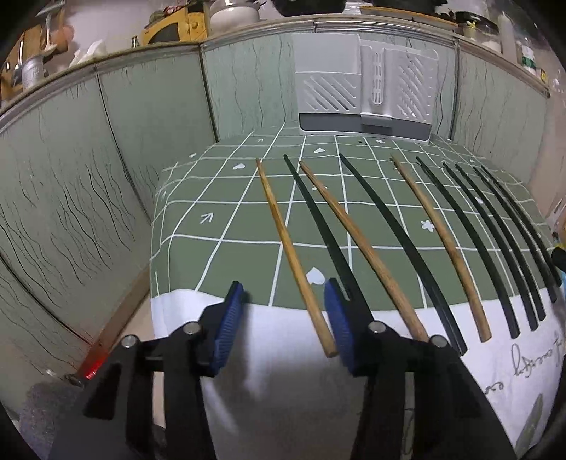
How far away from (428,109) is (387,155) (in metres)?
0.143

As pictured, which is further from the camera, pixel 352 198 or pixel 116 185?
pixel 116 185

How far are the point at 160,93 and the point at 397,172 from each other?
2.373ft

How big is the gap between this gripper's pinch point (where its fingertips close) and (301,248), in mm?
36

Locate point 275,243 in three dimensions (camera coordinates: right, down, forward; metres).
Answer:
(-0.006, 0.006, 0.157)

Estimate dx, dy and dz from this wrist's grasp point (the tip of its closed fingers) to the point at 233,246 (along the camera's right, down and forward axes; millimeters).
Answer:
(-37, -26, 28)

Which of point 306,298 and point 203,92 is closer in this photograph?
point 306,298

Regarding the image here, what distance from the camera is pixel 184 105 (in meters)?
0.635

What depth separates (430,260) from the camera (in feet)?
0.425

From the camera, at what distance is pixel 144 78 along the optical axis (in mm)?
432

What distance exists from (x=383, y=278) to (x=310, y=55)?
0.338 m

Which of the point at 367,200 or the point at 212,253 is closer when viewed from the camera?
the point at 212,253

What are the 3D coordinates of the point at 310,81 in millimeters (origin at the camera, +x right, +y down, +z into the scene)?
(42, -235, 272)

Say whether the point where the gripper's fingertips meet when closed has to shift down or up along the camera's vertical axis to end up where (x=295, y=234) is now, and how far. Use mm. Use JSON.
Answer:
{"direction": "up", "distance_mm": 36}

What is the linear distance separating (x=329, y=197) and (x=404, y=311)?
0.118 m

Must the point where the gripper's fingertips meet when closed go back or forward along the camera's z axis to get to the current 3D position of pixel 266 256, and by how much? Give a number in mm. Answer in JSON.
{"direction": "forward", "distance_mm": 19}

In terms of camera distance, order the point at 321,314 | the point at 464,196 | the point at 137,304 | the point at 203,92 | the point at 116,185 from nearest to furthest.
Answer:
the point at 321,314, the point at 464,196, the point at 116,185, the point at 137,304, the point at 203,92

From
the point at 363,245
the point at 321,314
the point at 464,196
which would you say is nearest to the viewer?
the point at 321,314

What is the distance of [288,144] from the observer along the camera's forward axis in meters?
0.305

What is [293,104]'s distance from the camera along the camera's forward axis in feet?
2.123

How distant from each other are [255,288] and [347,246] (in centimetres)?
7.0

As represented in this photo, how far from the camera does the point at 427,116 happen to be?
266mm

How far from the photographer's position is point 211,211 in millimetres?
193

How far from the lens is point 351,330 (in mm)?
73

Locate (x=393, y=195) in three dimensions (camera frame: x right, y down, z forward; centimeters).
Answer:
(10.6, -3.8, 18.8)

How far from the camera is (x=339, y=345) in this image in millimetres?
82

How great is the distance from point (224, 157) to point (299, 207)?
0.161 metres
